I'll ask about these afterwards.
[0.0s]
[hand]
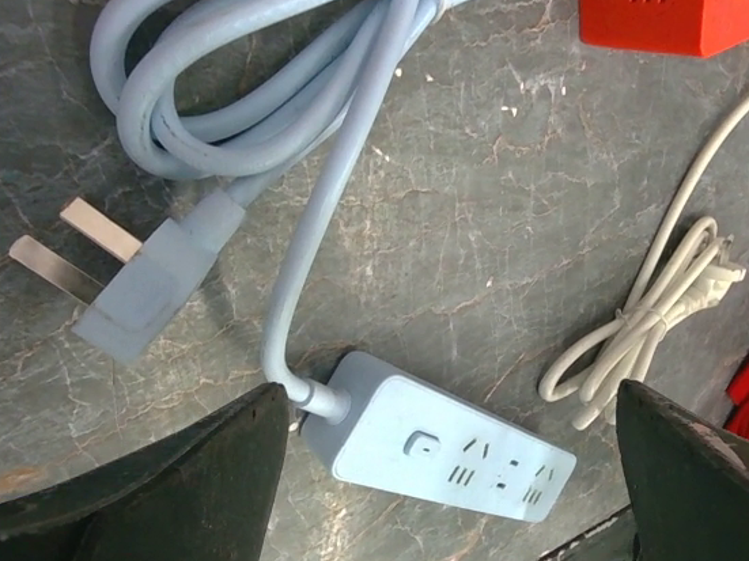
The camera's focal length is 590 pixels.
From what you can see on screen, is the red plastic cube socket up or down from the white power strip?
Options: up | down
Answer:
up
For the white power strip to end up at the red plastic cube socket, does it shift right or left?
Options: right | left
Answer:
right
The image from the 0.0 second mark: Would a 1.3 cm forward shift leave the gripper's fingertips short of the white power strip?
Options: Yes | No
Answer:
Yes
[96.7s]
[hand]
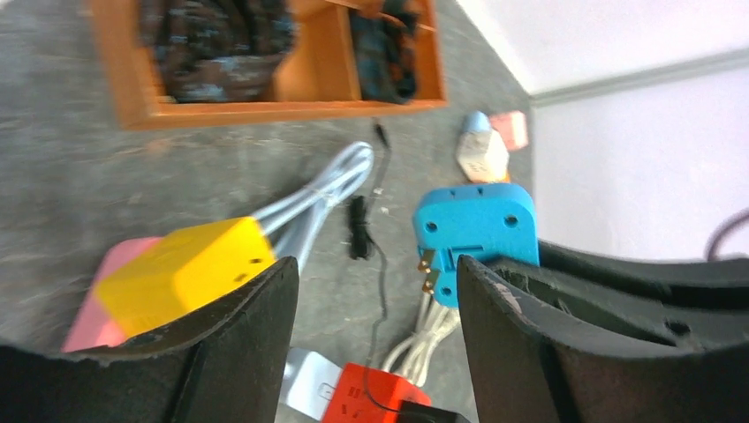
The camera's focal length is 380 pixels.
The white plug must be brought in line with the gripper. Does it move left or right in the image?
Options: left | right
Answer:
left
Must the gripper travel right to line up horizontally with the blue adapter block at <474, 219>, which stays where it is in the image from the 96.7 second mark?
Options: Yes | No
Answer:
Yes
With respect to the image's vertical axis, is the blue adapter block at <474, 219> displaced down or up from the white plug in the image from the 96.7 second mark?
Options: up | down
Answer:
down
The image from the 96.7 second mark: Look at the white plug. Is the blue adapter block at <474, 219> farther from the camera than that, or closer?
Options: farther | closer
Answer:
closer
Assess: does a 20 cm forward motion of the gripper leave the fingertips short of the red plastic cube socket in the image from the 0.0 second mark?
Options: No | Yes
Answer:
No
